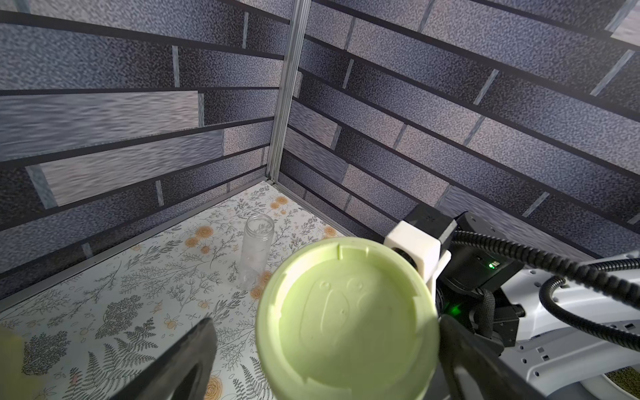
If the gripper's fingertips are the origin and the axes are the camera's (x right, y down, z forward), what are the tall slim jar's coordinates in centimeters?
(-12.2, 0.0, 32.8)
camera frame is x right, y down, z forward. where is the round lime-green lid, in centimeters?
(1.0, 5.2, 9.3)
